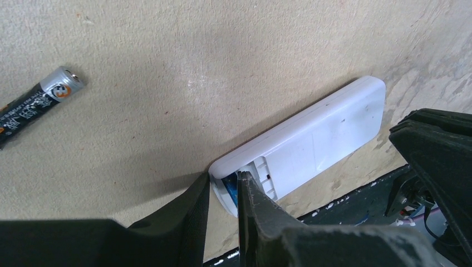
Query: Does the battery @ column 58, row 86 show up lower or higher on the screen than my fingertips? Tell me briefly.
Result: The battery @ column 58, row 86 is higher in the frame.
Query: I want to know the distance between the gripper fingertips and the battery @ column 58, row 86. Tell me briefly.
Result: 3.8 inches from the fingertips.
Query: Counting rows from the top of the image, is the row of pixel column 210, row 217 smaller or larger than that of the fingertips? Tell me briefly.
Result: The row number is larger for pixel column 210, row 217.
